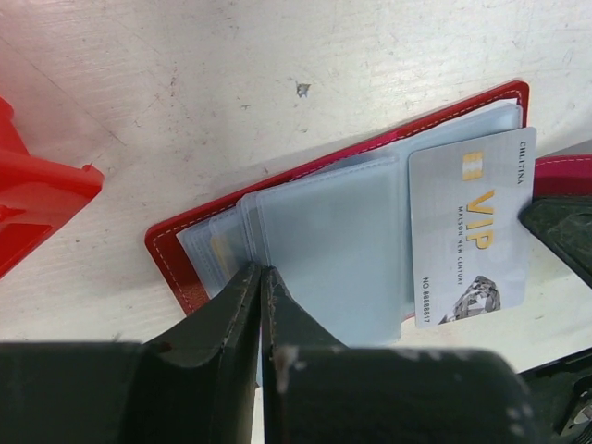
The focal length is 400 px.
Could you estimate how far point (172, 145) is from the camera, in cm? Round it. Roughly 13cm.
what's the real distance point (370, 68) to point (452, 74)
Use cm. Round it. Straight line: 3cm.
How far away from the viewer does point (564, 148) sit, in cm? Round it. 19cm.
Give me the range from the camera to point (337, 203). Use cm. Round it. It's about 15cm away.
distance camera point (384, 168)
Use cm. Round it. 15cm or so.
